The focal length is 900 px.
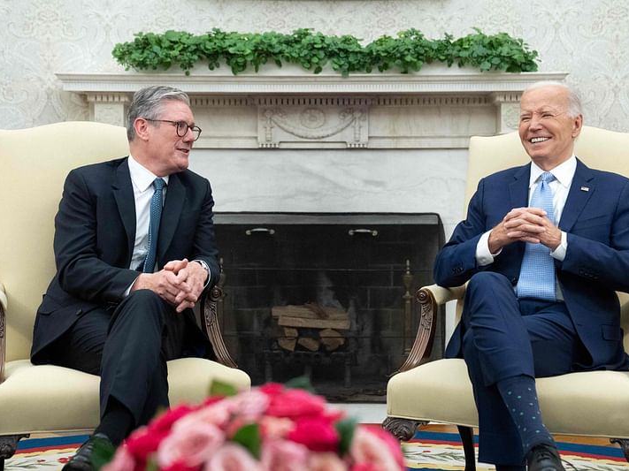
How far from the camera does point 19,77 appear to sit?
453cm

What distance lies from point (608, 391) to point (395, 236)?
2.28 metres

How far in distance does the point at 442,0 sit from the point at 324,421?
3916 mm

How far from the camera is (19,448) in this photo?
3.34 metres

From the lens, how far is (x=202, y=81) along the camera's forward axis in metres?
4.28

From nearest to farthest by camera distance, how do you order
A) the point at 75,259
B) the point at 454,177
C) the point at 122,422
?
the point at 122,422 → the point at 75,259 → the point at 454,177

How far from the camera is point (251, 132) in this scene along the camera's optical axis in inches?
176

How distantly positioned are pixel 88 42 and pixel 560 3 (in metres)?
2.38

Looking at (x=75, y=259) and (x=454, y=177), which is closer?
(x=75, y=259)

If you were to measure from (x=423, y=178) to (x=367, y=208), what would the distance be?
0.31 metres

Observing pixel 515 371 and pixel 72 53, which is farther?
pixel 72 53

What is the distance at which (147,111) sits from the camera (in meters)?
2.74

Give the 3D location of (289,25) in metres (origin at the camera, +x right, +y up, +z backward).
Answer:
(-0.13, 1.07, -4.57)

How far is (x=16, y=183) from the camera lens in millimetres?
2759

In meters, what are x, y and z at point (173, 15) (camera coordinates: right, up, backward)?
(-0.71, 1.11, -4.54)

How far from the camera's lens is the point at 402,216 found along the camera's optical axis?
4449 millimetres

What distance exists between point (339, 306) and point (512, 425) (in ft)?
7.32

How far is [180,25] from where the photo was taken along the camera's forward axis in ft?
14.9

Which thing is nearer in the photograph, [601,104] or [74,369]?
[74,369]

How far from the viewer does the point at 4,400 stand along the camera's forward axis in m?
2.20

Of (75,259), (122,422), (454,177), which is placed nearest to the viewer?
(122,422)

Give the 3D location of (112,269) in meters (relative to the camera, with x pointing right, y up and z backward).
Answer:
(-0.56, -0.09, -2.50)

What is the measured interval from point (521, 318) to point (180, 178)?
1139mm
